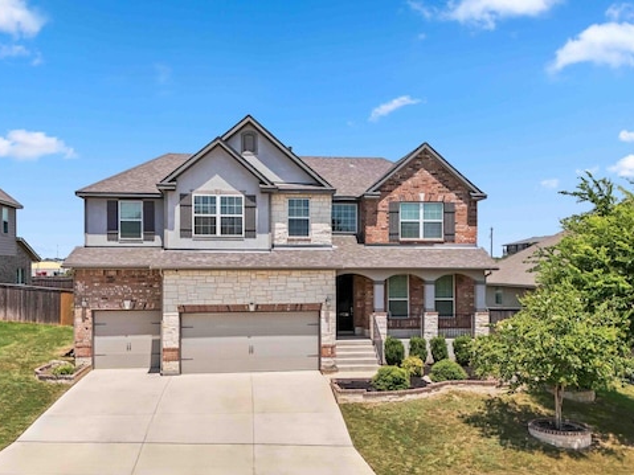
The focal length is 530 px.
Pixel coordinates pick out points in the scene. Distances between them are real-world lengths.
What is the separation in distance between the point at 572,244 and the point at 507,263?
19284 millimetres

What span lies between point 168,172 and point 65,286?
18476mm

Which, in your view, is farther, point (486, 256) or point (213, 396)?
point (486, 256)

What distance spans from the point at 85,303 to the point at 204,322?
4756 mm

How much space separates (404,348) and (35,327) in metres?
17.2

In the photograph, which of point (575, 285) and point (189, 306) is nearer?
point (575, 285)

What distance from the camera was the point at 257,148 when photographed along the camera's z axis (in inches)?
857

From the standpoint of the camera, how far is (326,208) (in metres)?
21.6

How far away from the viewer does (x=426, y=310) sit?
21.4 metres

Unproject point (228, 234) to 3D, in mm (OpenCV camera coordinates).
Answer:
(-3433, -104, 20531)

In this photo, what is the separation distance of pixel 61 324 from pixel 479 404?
19.8 metres

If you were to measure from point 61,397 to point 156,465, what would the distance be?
19.9 feet

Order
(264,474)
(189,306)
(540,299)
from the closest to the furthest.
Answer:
(264,474), (540,299), (189,306)

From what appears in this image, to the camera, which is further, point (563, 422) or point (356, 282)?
point (356, 282)

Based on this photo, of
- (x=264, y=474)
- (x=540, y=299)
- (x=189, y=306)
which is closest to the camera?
(x=264, y=474)

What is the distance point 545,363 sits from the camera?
1360 centimetres

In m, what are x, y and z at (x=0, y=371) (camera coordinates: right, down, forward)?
(-10.89, 4.60, 18.33)

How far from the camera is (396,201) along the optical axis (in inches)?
878

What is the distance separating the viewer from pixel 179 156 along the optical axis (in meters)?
24.7

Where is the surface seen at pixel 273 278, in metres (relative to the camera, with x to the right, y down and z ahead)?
(-1.64, 1.54, 19.86)

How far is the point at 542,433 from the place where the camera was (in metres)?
14.3

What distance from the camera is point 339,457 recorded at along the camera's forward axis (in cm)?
1300

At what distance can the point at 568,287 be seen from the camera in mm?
14991
